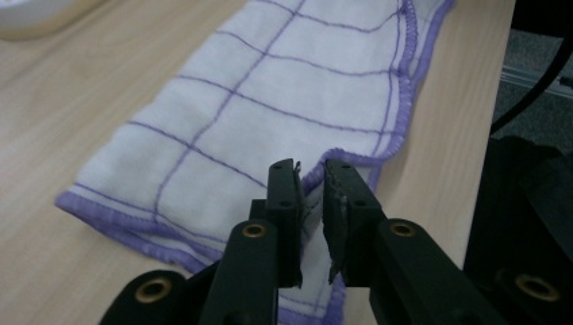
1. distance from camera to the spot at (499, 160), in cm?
around 25.7 cm
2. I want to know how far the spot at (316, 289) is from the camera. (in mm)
around 112 mm
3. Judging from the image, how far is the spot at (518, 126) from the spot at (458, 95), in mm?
around 1040 mm
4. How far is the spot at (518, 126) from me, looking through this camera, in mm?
around 972 mm
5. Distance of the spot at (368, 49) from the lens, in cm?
around 18.8 cm
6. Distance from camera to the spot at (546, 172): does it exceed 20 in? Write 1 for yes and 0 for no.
0
